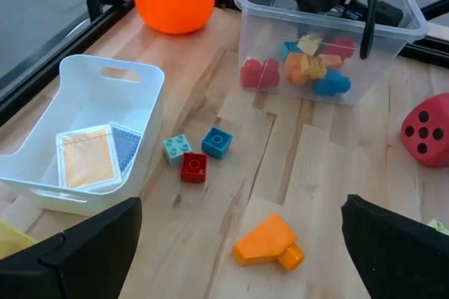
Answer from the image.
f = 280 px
Operator: In a mirrored copy of this image, which would be further left, the blue small brick @ (217, 141) or the red die @ (446, 125)? Answer in JSON.
Robot: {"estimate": "the red die"}
Operator: Which side edge of the image is the red die @ (446, 125) close to, left or right? Answer in JSON.
Robot: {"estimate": "right"}
